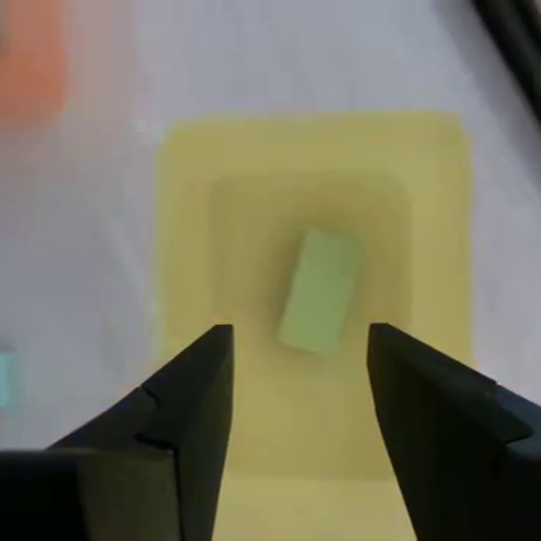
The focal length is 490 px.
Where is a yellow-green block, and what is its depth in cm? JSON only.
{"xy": [331, 256], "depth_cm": 24.9}
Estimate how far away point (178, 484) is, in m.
0.060
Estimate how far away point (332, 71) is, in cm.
26.6
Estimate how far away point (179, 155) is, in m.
0.274
